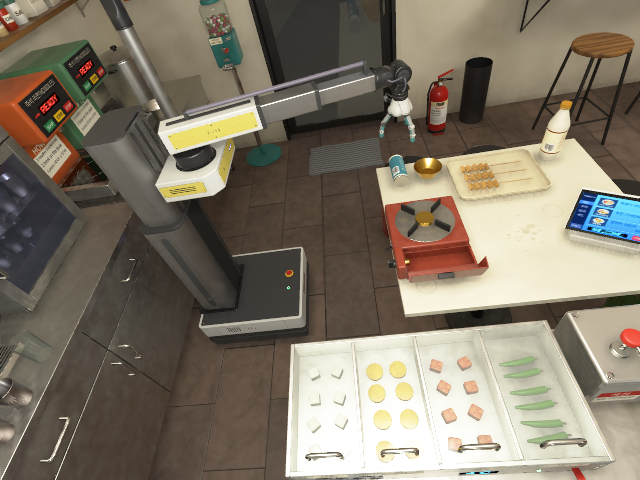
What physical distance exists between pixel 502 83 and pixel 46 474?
3.727m

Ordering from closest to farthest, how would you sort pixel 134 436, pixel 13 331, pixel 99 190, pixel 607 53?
pixel 13 331
pixel 134 436
pixel 99 190
pixel 607 53

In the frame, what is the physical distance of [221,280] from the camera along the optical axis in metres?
1.775

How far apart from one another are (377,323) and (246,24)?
237.8cm

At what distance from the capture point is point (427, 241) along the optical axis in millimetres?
1263

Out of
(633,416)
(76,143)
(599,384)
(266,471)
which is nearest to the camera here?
(599,384)

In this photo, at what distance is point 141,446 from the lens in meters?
1.510

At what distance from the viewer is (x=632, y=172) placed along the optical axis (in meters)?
2.365

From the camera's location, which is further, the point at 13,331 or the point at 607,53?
the point at 607,53

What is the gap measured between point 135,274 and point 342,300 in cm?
112.2

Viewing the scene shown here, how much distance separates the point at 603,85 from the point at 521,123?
0.872 meters

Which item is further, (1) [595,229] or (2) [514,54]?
(2) [514,54]

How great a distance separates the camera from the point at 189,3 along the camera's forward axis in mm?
2544

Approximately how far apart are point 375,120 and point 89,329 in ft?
9.449

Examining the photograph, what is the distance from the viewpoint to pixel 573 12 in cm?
262.5

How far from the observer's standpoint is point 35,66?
64.93 inches

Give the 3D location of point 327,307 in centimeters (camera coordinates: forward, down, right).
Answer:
(209.6, 40.4, 4.5)

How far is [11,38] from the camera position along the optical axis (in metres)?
1.557

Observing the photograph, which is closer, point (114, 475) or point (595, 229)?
point (595, 229)

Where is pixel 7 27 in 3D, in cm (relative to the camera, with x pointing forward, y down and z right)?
(162.6, -98.7, -145.1)

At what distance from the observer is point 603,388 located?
73.1 cm

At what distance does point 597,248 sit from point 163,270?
1896 mm

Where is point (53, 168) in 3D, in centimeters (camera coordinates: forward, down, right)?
(173.3, -35.4, -131.9)
